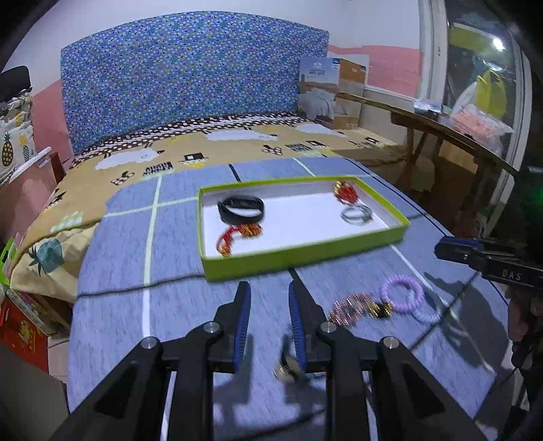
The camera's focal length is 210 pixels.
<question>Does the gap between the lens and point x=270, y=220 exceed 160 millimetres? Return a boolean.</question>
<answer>true</answer>
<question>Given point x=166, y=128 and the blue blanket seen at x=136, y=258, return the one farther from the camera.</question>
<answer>point x=166, y=128</answer>
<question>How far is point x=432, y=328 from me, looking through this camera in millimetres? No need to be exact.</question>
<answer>156</answer>
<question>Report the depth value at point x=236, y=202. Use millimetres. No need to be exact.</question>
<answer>301</answer>
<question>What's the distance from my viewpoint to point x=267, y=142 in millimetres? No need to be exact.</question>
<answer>847</answer>
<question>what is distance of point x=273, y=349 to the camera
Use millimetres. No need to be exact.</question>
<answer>154</answer>
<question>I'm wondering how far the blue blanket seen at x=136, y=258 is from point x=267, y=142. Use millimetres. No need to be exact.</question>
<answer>772</answer>
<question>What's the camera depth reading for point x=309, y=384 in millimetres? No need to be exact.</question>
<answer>128</answer>
